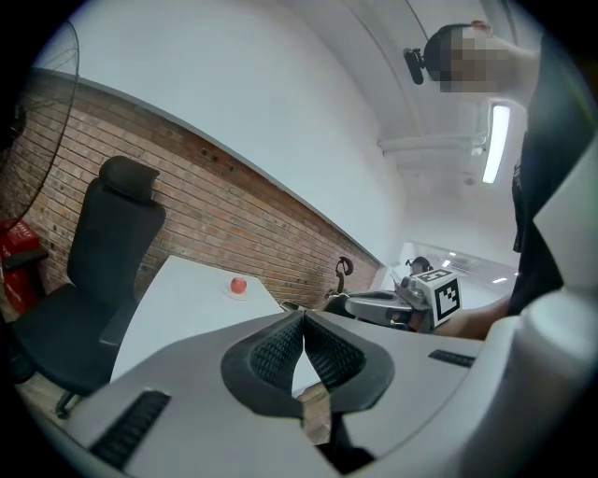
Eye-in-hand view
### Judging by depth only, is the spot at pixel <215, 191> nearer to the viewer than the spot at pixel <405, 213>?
Yes.

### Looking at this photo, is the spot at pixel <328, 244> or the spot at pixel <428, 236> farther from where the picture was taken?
It would be the spot at pixel <428, 236>.

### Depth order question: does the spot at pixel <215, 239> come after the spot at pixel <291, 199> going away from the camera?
No.

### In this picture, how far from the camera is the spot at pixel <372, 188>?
Close to 5.3 ft.

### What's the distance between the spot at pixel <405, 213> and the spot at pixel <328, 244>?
About 8.1 ft, straight-line.

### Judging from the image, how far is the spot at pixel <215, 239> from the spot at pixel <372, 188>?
It comes to 5.8 ft.

